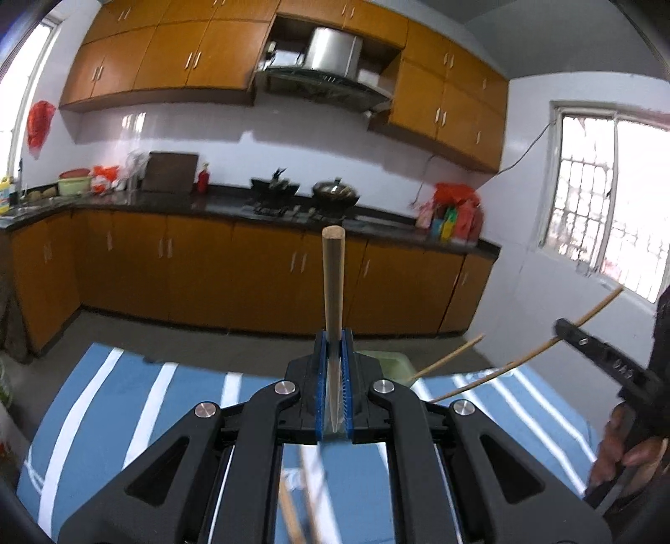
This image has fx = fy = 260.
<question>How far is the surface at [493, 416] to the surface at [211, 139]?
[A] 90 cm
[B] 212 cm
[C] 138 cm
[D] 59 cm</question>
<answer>[B]</answer>
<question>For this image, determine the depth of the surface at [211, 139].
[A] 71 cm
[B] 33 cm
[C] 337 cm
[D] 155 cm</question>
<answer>[D]</answer>
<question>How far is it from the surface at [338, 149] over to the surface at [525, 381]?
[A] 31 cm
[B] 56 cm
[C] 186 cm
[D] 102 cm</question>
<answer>[C]</answer>
